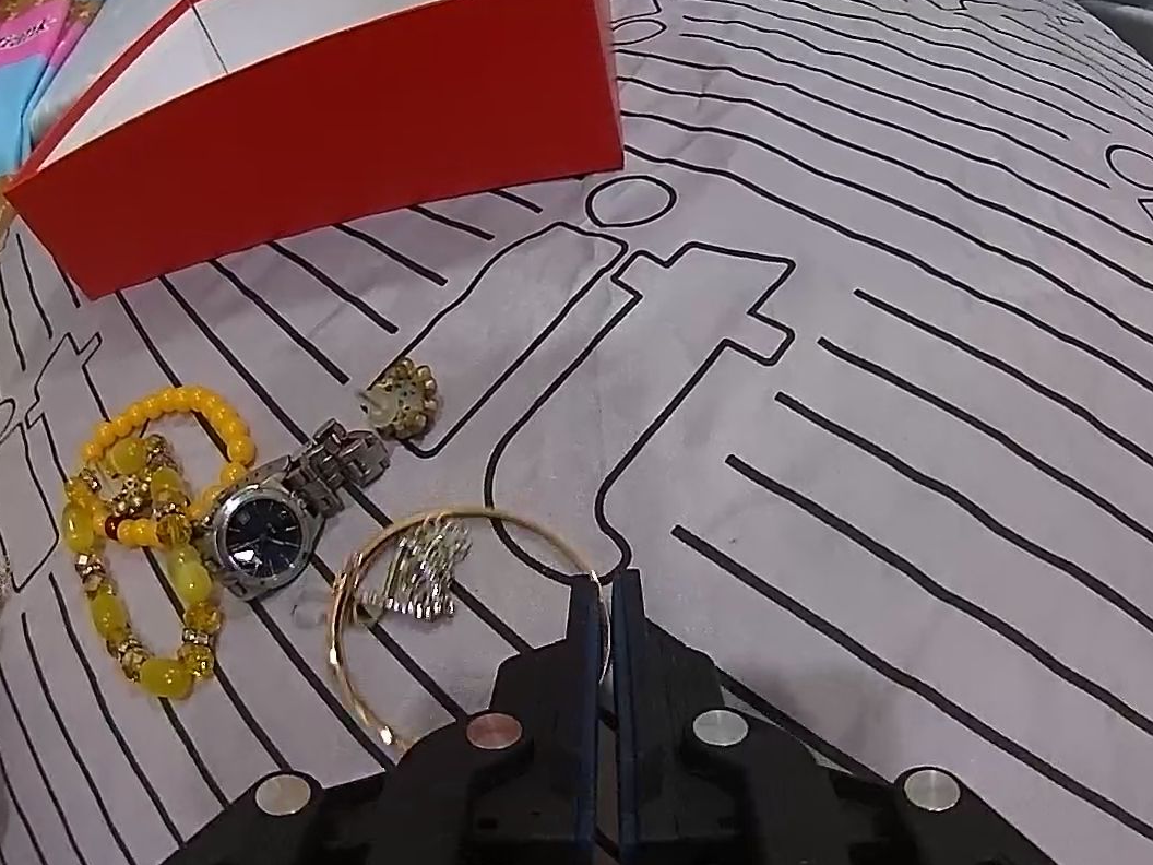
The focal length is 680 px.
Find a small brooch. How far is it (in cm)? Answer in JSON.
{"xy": [405, 393], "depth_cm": 15.7}
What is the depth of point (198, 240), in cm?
20.4
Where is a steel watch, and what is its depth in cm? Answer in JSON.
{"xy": [266, 533], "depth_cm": 14.0}
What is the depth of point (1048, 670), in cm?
10.4
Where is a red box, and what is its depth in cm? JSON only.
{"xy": [343, 102], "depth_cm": 16.5}
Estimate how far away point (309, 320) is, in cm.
18.3
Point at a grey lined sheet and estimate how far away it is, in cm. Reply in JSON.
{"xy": [987, 407], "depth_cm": 13.5}
